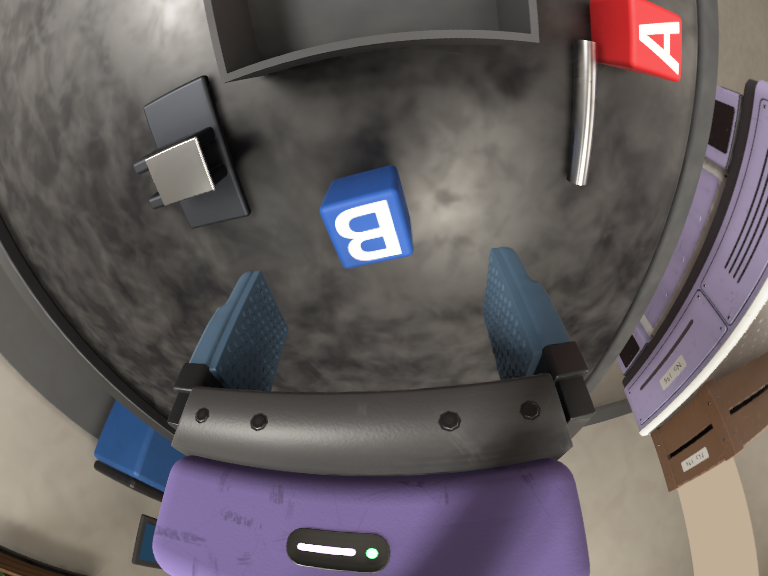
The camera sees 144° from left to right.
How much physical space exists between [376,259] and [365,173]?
2.22 inches

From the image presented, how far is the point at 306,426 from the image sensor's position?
6.1 cm

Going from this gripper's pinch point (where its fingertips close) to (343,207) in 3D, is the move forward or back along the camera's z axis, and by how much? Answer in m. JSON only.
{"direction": "forward", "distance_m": 0.030}

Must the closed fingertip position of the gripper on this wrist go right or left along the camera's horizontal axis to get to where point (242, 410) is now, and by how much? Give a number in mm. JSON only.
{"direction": "left", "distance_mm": 32}

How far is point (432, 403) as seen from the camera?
0.06 meters

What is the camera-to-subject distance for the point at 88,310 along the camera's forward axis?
0.30 meters

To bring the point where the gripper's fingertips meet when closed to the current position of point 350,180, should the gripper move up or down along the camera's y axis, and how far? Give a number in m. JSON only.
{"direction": "up", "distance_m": 0.070}

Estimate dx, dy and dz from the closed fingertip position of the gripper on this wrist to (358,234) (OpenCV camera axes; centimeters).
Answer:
(-1.2, -3.3, 4.1)

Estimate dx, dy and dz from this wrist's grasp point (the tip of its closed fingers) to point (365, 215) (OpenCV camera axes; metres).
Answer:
(-0.007, -0.042, 0.033)

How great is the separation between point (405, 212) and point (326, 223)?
0.05 meters

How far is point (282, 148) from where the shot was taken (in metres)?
0.18

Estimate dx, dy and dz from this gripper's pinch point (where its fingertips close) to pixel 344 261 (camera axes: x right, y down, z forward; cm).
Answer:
(-2.1, -1.8, 5.4)

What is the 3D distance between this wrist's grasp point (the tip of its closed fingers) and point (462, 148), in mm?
118

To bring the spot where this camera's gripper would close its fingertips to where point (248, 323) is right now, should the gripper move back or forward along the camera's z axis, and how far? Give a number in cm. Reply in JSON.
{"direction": "back", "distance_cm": 2.2}

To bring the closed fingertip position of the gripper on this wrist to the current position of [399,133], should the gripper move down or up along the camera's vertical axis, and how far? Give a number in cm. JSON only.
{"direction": "up", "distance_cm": 9.9}

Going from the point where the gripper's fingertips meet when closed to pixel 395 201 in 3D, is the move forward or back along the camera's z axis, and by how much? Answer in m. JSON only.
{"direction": "forward", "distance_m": 0.028}

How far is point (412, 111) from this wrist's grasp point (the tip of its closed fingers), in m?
0.12

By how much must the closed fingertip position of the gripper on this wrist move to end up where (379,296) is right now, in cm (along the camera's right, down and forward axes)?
(-0.1, 0.5, 13.6)

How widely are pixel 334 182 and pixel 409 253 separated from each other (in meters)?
0.07

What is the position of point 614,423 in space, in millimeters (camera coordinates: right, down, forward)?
(2345, 1378, 2266)
